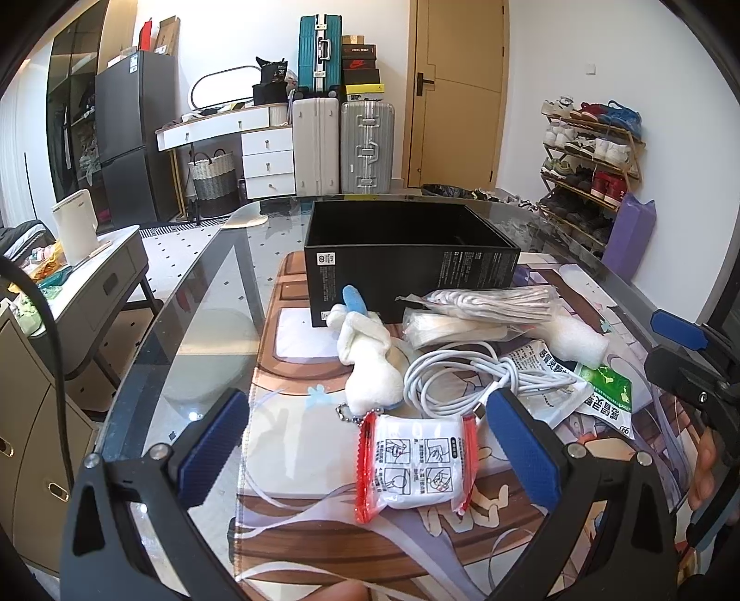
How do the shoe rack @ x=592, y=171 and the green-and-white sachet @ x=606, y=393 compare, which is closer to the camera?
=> green-and-white sachet
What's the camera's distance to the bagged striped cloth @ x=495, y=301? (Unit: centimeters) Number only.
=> 17.8
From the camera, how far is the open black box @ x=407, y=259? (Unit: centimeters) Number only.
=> 20.8
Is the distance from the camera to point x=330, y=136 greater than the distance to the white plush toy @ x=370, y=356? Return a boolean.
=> true
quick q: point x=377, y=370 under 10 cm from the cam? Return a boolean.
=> false
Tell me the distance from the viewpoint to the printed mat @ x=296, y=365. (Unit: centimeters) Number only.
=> 20.4
